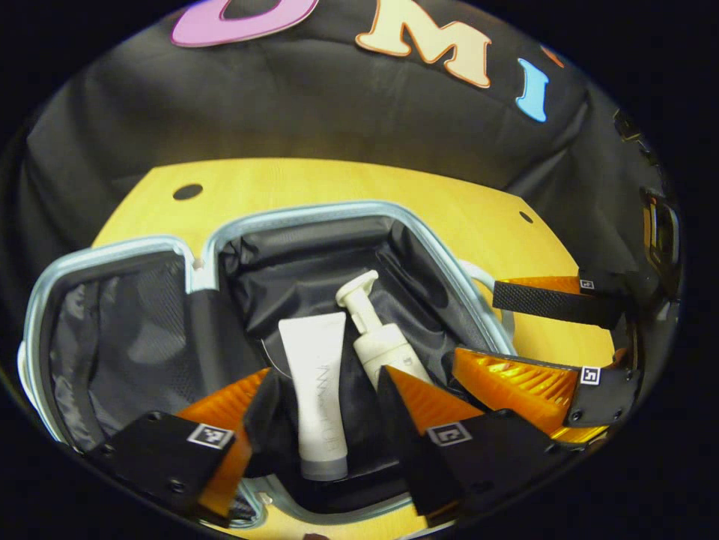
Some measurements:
Of the spot at pixel (362,99) and the spot at pixel (208,232), the shallower in depth is the spot at pixel (208,232).
Depth comparison of the spot at pixel (477,235) and the spot at pixel (185,205): the farther is the spot at pixel (477,235).
A string stretched from the spot at pixel (362,99) to the spot at pixel (477,235) would measure 39.0 cm.
Weighing the spot at pixel (460,163) against the spot at pixel (232,380) for camera distance, the nearer is the spot at pixel (232,380).
The camera sees the spot at pixel (225,236) at a depth of 18.7 cm.
